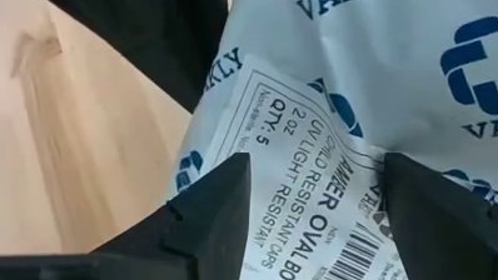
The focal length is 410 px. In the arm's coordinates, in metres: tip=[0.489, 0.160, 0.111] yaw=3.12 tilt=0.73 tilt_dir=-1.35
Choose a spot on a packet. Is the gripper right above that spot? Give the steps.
Packet: at (314, 194)
Going straight down, the gripper lands at: (328, 180)
Gap right in the image ≈ -0.004 m
Gap up in the image ≈ -0.003 m
Image right, in the arm's axes = (cos(yaw), sin(yaw)) = (cos(3.12), sin(3.12)) = (-1.000, 0.022)
Image up, in the arm's axes = (-sin(yaw), cos(yaw)) = (-0.022, -1.000)
Move = gap right × image right + gap up × image up = -0.004 × (-1.000, 0.022) + (-0.003) × (-0.022, -1.000) = (0.004, 0.003) m
New position = tip + move = (0.489, 0.160) + (0.004, 0.003) = (0.493, 0.163) m
Length of the move = √(0.004² + 0.003²) = 0.005 m
Lined up (within 0.02 m)? 0.005 < 0.02, so yes
